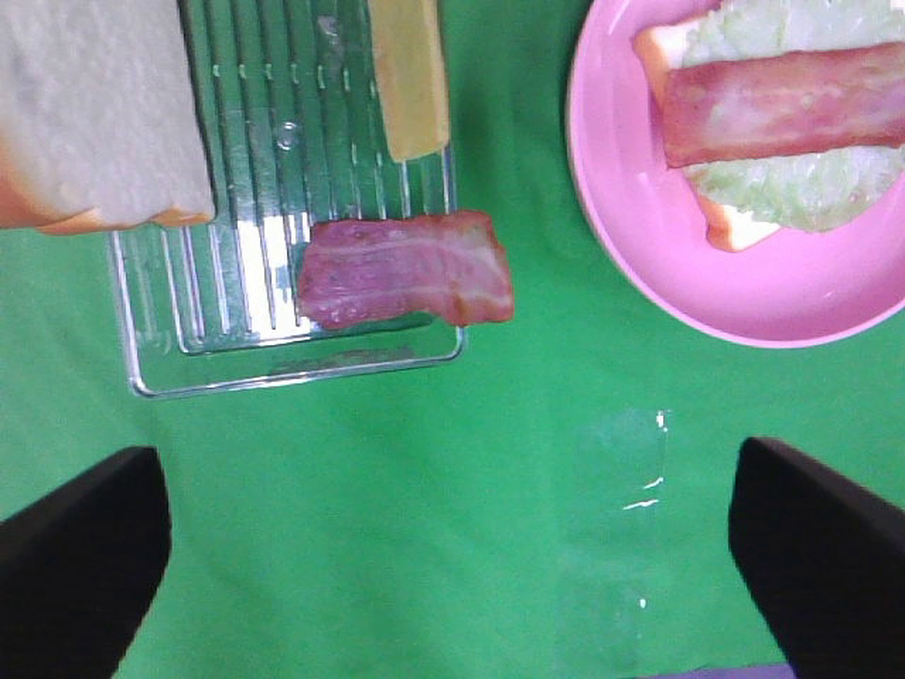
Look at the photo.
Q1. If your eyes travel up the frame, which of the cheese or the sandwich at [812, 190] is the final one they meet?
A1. the cheese

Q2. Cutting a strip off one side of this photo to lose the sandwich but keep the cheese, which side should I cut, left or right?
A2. right

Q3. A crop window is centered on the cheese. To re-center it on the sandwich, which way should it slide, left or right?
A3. right

